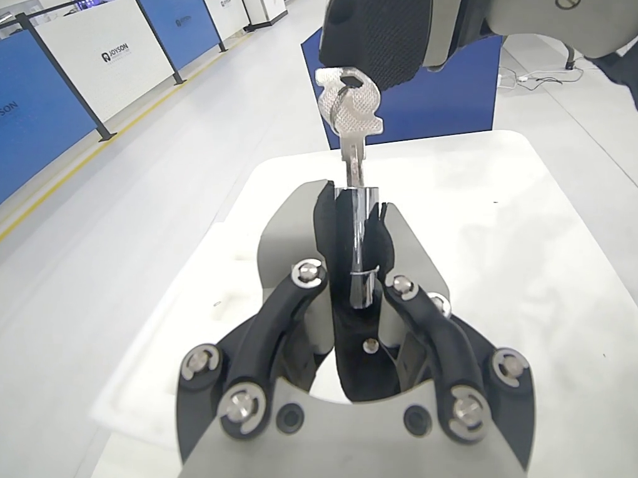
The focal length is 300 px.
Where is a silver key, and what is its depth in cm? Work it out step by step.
Location: (349, 101)
Endpoints: (346, 67), (357, 187)
Size in the image = √((357 − 346)² + (187 − 67)²) = 121 px
Actual size ≈ 4.5 cm
Distance from the camera = focal length × actual size / size in the image = 300 × 4.5 / 121 = 11.2 cm
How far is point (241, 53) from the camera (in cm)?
443.6
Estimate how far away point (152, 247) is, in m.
1.496
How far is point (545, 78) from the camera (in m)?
2.061
